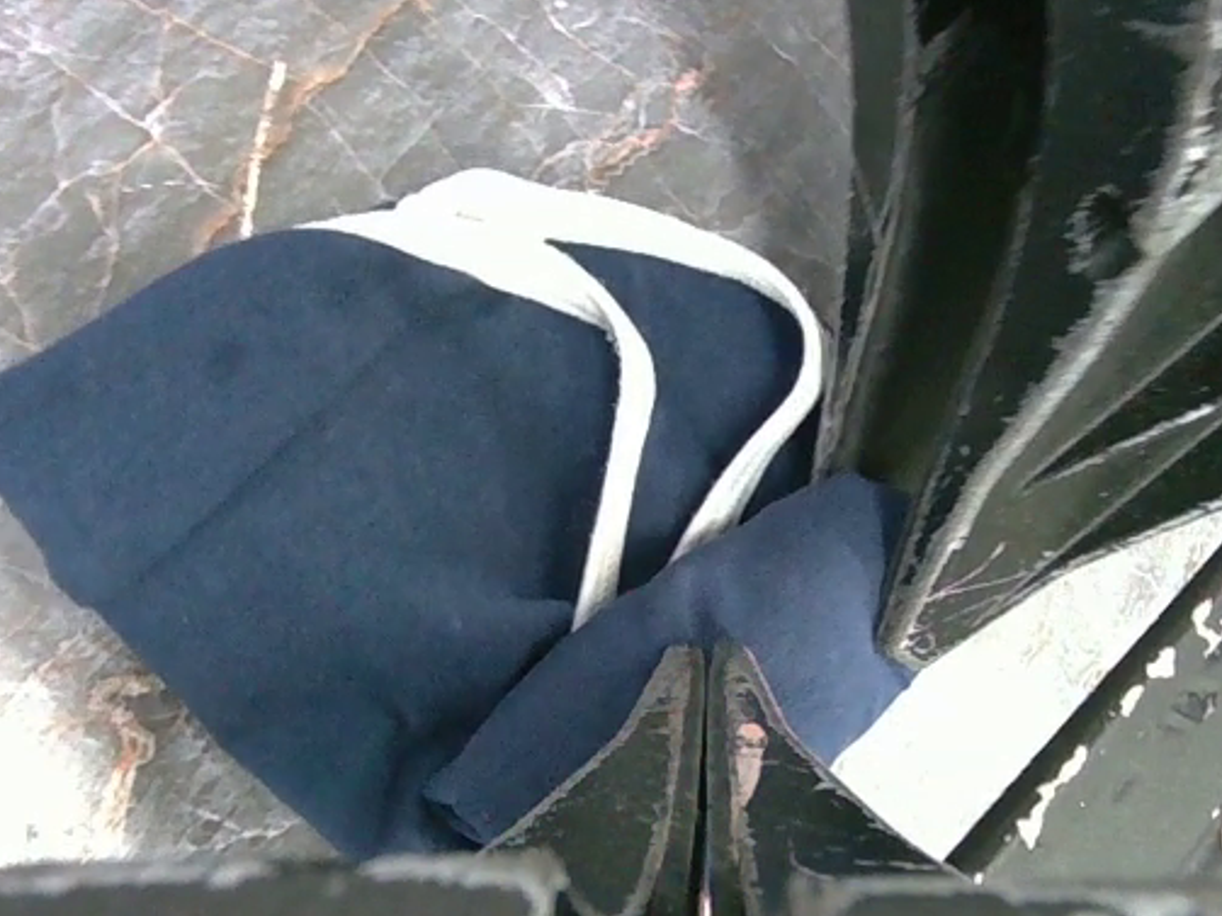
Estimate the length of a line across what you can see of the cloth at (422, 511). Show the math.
True size ≈ 11.2 cm
Edges: (128, 646), (818, 330)
Size in pixels = √((818 − 128)² + (646 − 330)²) = 759 px
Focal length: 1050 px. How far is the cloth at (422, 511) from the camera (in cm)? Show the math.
Depth = focal length × true size ÷ size in pixels = 1050 × 11.2 ÷ 759 = 15.5 cm
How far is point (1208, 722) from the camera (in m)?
0.233
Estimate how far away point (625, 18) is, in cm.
17.3
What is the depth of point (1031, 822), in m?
0.207
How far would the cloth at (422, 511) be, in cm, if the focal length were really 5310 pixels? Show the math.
Depth = focal length × true size ÷ size in pixels = 5310 × 11.2 ÷ 759 = 78.4 cm
